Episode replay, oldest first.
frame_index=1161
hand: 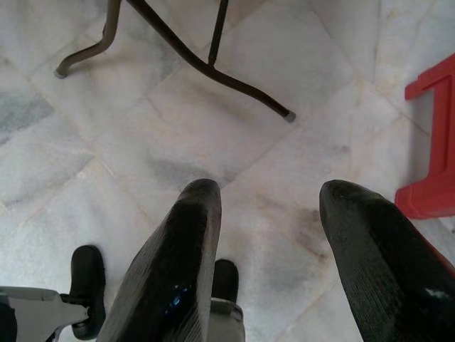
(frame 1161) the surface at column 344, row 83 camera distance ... 74.8 centimetres.
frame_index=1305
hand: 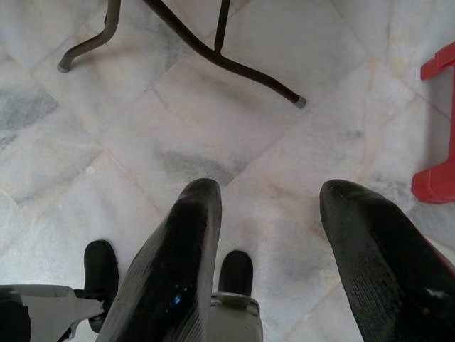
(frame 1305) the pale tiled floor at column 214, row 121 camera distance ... 70.8 centimetres.
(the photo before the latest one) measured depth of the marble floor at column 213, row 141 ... 72.0 centimetres.
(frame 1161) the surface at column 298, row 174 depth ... 69.3 centimetres.
